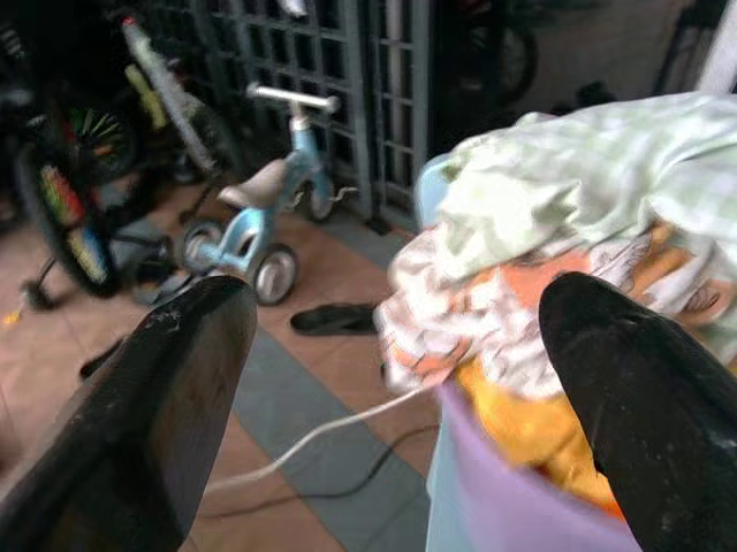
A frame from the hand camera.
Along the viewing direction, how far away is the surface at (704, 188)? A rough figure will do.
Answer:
Around 29 cm
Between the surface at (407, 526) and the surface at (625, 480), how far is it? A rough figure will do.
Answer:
Around 92 cm
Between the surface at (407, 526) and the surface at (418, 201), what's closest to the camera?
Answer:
The surface at (418, 201)
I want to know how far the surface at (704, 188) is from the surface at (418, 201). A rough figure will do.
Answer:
Around 35 cm
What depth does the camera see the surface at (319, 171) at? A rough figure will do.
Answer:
Around 143 cm
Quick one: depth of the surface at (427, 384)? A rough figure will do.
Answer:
Around 40 cm
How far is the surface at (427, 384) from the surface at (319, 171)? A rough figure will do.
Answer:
Around 112 cm
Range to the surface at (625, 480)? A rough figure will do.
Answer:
Around 8 cm
